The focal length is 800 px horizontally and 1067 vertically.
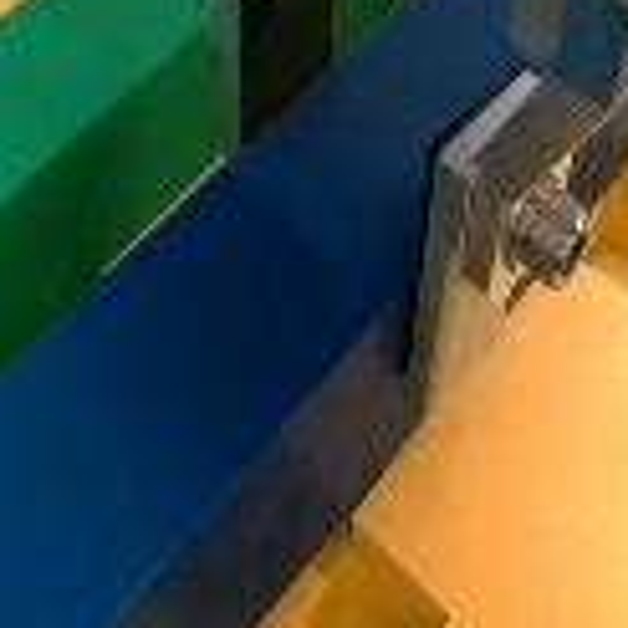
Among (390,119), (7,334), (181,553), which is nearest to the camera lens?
(181,553)

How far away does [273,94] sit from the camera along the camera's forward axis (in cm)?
14.6

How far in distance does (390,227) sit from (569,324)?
5.7cm

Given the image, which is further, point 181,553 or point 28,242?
point 28,242

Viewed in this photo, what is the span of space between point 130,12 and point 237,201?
2.59 inches

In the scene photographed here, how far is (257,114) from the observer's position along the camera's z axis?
14.6cm

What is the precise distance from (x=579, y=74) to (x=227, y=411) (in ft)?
0.185

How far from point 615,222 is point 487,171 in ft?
0.385

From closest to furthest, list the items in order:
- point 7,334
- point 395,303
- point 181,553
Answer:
point 181,553
point 395,303
point 7,334

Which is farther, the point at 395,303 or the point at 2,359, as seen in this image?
the point at 2,359

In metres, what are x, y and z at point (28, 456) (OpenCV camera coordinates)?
(-0.039, 0.015, 0.108)

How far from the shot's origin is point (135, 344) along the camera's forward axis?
11.8 cm

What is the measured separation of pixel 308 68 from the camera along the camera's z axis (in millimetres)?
150

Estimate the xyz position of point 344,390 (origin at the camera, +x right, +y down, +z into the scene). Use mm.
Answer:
(5, 9, 121)

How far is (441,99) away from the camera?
147 millimetres

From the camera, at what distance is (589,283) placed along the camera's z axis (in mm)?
174

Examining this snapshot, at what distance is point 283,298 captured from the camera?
0.123 metres

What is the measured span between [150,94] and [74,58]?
1.7 cm

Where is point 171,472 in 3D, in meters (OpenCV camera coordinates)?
(-0.019, 0.016, 0.107)

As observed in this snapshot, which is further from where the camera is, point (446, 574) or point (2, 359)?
point (2, 359)

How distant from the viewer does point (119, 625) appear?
98 mm

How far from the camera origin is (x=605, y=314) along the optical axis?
0.556 ft

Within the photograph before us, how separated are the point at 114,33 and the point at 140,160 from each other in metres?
0.021
